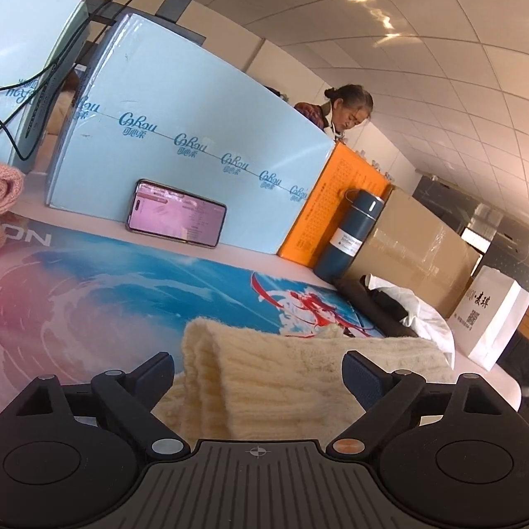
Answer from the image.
Measured along the camera's axes, the move that sends the pale blue box @ x=192, y=133 to where the phone @ x=175, y=212 is comes to 1 inch to the left, 4 inches down and 2 inches forward.
The dark blue flask, when compared with the pale blue box @ x=192, y=133 in the photo, sits on the right.
Moving the brown carton @ x=415, y=260 over to the phone requires a horizontal shift in the frame to the left.
If the robot picked up the orange box @ x=337, y=211, it would carry it to the phone by moving it to the left in the frame.
In this shot, the vertical image direction of the brown carton @ x=415, y=260 with respect to the pale blue box @ x=192, y=133 is down.
